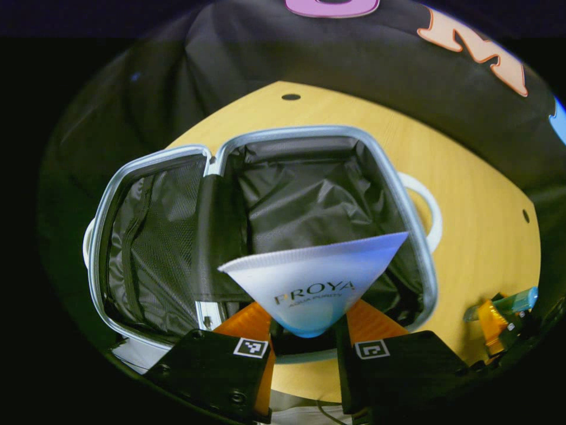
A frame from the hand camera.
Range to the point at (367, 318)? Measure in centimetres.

8.6 cm.

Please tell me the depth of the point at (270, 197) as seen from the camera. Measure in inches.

10.6 in.

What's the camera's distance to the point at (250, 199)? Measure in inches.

10.6 in.

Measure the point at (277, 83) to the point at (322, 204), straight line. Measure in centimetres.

58.4 cm.

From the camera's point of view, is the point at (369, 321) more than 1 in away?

Yes.

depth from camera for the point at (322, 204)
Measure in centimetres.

25.8 cm.

